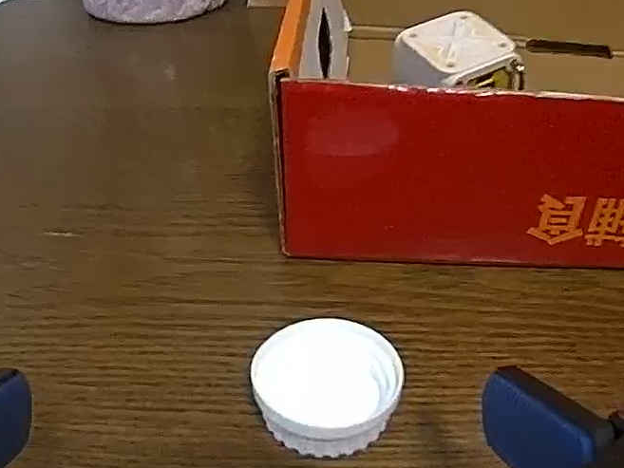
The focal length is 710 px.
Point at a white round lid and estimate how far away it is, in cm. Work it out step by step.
Position in the image: (322, 377)
Endpoints: (250, 378), (402, 384)
Size in pixels = √((402 - 250)² + (384 - 378)²) = 152 px
Physical size ≈ 4.1 cm
Distance = focal length × physical size / size in pixels = 710 × 4.1 / 152 = 19.2 cm
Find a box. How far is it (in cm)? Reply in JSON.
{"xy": [596, 167], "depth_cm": 21.7}
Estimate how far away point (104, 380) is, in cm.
21.3
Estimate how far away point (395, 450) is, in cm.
18.6
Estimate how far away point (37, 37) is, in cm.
47.9
